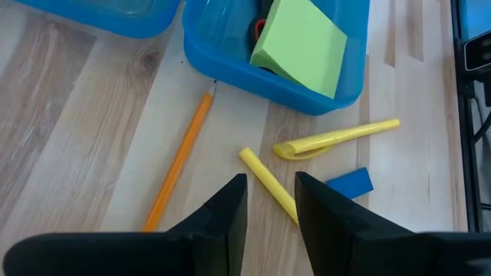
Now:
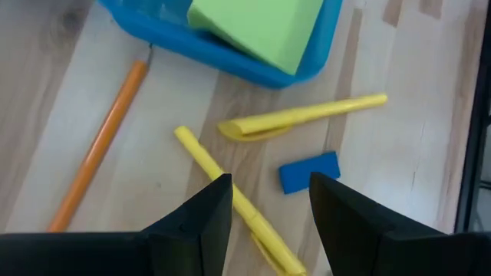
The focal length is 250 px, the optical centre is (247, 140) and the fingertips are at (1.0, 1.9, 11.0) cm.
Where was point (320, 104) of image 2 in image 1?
[350, 128]
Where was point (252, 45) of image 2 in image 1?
[301, 79]
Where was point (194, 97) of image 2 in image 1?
[250, 125]
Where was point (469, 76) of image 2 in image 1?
[453, 103]
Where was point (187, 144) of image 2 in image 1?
[250, 163]
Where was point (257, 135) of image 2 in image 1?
[305, 154]
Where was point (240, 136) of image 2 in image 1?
[292, 155]
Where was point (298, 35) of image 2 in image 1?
[330, 72]
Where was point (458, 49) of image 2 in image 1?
[441, 83]
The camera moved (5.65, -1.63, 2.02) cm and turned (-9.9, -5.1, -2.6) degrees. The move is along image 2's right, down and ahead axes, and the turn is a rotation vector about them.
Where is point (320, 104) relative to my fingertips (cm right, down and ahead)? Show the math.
Match in image 1: (350, 128)
Lens distortion: small
With the camera's turn undone = (350, 128) rotated by (9.9, 5.1, 2.6) degrees = (381, 88)
Parallax in x = 381 - 320 = 61 px
Pixels from centre = 381 - 247 = 134 px
Depth = (focal length · move right - pixels from centre · move ahead) / parallax = (250 · 5.65 - 134 · 2.02) / 61 = (1412.5 - 270.68) / 61 = 1141.82 / 61 = 18.7 cm
Right of the camera = (x - centre x) · depth / focal length = (320 - 247) · 18.7 / 250 = 5.5 cm
Down from the camera = (y - centre y) · depth / focal length = (104 - 140) · 18.7 / 250 = -2.7 cm
Offset = (right, down, depth) - fingertips = (5.5, -2.7, 18.7) - (1.0, 1.9, 11.0) = (4.5, -4.6, 7.7) cm
Would closing now pinch that exact spot? no
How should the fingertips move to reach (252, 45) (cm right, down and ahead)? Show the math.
Match in image 1: (301, 79)
Lens distortion: small
With the camera's turn undone = (301, 79) rotated by (9.9, 5.1, 2.6) degrees = (333, 32)
Parallax in x = 333 - 252 = 81 px
Pixels from centre = 333 - 247 = 86 px
Depth = (focal length · move right - pixels from centre · move ahead) / parallax = (250 · 5.65 - 86 · 2.02) / 81 = (1412.5 - 173.72) / 81 = 1238.78 / 81 = 15.3 cm
Right of the camera = (x - centre x) · depth / focal length = (252 - 247) · 15.3 / 250 = 0.3 cm
Down from the camera = (y - centre y) · depth / focal length = (45 - 140) · 15.3 / 250 = -5.8 cm
Offset = (right, down, depth) - fingertips = (0.3, -5.8, 15.3) - (1.0, 1.9, 11.0) = (-0.7, -7.7, 4.3) cm
Would closing now pinch that exact spot? no
